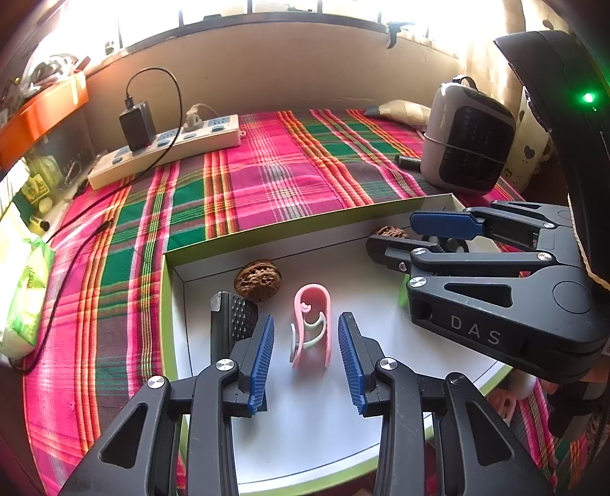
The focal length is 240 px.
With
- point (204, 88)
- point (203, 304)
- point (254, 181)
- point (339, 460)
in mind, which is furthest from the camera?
point (204, 88)

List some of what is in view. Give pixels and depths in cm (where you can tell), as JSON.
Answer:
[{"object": "small heater", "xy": [469, 152], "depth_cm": 19.2}, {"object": "tissue pack", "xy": [23, 286]}, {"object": "power strip", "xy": [182, 147], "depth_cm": 26.1}, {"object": "black block", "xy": [232, 316], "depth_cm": 11.8}, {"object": "pink clip", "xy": [310, 324], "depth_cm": 12.9}, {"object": "walnut", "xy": [390, 231]}]

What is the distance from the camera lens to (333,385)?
121 mm

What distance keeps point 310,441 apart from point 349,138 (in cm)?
35.5

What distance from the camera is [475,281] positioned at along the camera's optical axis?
67 mm

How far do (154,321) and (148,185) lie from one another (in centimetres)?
19.2

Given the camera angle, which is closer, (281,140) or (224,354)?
(224,354)

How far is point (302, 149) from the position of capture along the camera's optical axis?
0.28 meters

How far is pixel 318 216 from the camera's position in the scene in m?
0.15

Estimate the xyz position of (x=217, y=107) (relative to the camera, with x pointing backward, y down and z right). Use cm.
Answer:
(-38.5, -31.2, -18.0)

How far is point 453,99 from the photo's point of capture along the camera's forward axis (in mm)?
158

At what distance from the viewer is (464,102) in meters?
0.15

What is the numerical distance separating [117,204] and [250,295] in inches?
9.25

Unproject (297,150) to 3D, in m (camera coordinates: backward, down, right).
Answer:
(-0.280, -0.140, -0.009)

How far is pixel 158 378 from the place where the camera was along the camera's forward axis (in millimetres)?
65

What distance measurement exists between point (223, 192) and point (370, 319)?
18.0 centimetres

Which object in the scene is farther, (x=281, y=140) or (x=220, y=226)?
(x=281, y=140)

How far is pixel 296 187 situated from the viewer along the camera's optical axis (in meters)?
0.23
